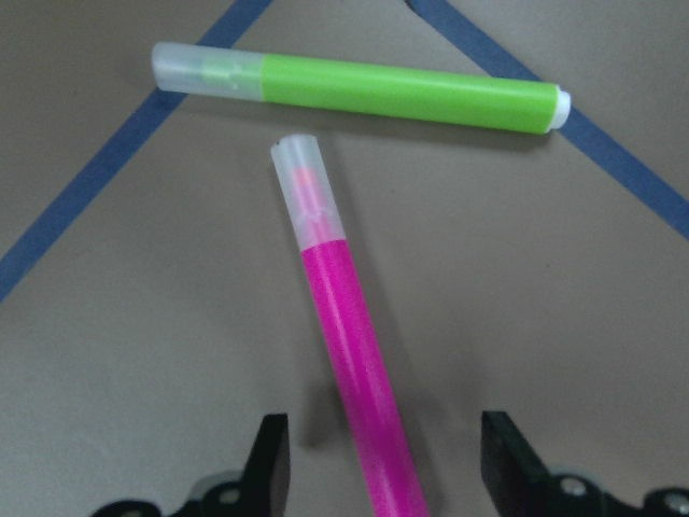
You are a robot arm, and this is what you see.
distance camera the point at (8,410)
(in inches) Approximately 6.4 in.
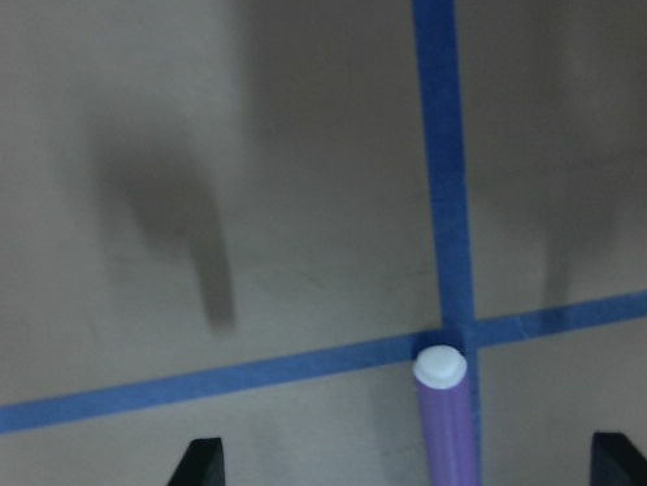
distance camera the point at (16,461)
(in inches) Approximately 7.4 in.
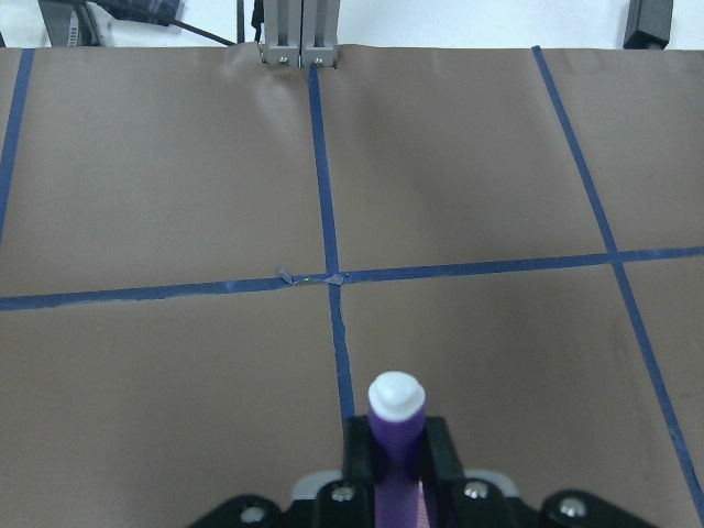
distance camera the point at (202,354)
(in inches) Approximately 13.7 in.
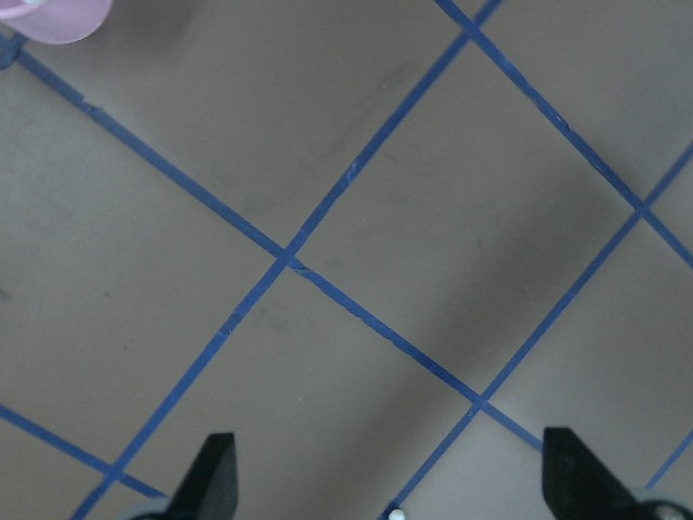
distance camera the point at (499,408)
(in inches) Approximately 19.3 in.
